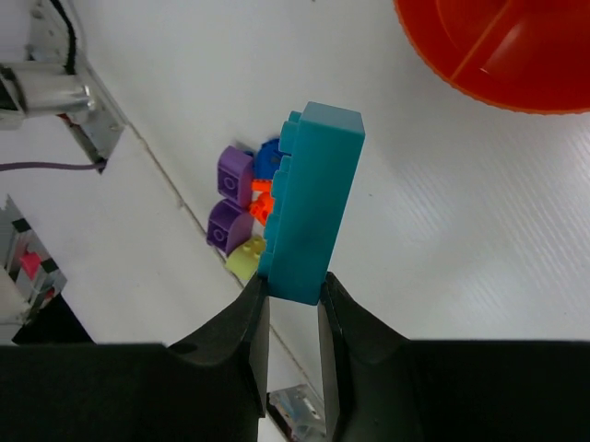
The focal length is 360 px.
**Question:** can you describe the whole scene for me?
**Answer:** a black gripper is holding a teal toy brick above a white surface. behind it are a few smaller toy blocks in purple, blue, orange and yellow, and part of a red round container shows in the top right corner. there's some metal hardware with cables over on the left.

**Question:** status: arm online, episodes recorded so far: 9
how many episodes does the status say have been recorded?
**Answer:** it says 9 episodes have been recorded.

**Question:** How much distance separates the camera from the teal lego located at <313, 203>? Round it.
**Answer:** Around 12 centimetres

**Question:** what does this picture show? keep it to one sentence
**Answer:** a close view of a black two-fingered gripper holding up a toy brick over a white surface with more colourful blocks and a red container nearby.

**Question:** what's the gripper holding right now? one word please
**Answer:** block

